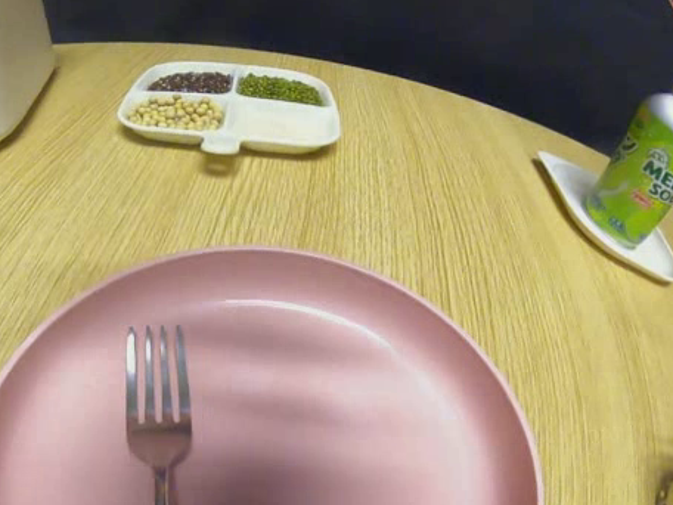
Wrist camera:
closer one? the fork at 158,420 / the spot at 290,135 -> It's the fork at 158,420.
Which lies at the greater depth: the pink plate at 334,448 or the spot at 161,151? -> The spot at 161,151 is the more distant one.
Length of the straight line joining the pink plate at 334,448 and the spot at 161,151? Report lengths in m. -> About 0.255 m apart.
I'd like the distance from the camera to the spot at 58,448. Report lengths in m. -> Maybe 0.140 m.
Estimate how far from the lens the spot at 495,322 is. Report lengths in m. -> The depth is 0.261 m.
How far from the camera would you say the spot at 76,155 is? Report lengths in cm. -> 30.4 cm.
